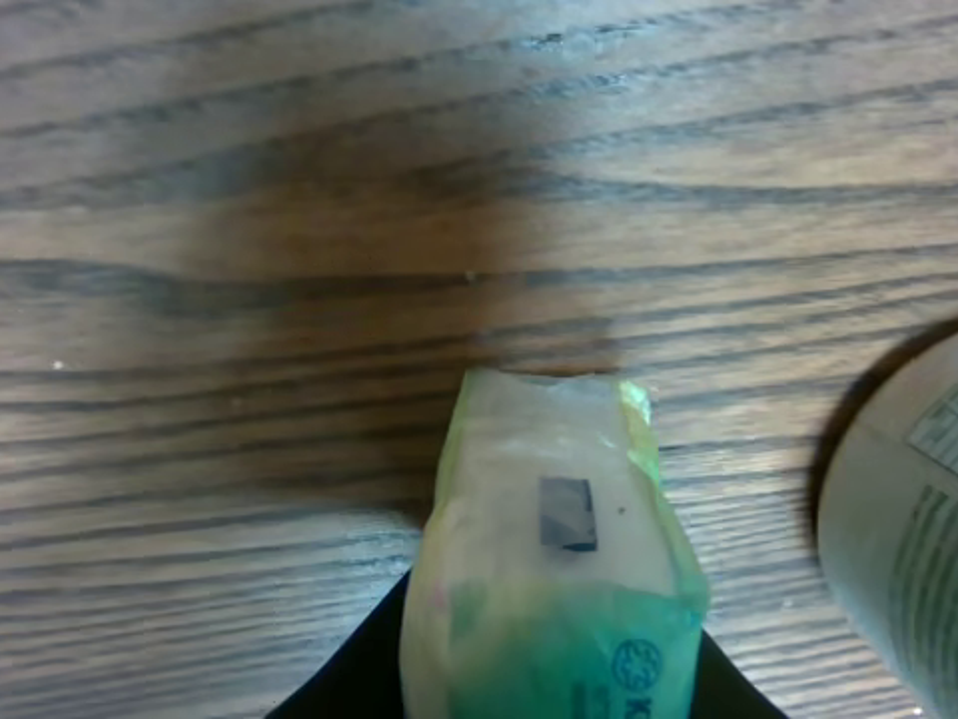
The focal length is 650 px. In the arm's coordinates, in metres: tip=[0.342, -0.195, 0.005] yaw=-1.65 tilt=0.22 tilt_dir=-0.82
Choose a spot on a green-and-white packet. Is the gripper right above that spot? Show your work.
Green-and-white packet: at (561, 540)
Where the gripper would land: (515, 539)
Gap right in the picture ≈ 0.000 m
Gap up in the picture ≈ 0.024 m
Picture right, in the arm's axes = (cos(yaw), sin(yaw)) = (cos(-1.65), sin(-1.65)) = (-0.079, -0.997)
Picture up, in the arm's axes = (-sin(yaw), cos(yaw)) = (0.997, -0.079)
Move = gap right × picture right + gap up × picture up = 0.000 × (-0.079, -0.997) + 0.024 × (0.997, -0.079) = (0.024, -0.002) m
New position = tip + move = (0.342, -0.195) + (0.024, -0.002) = (0.366, -0.197) m
Length of the move = √(0.024² + (-0.002)²) = 0.024 m
Lined up (within 0.02 m)? 0.024 ≥ 0.02, so no
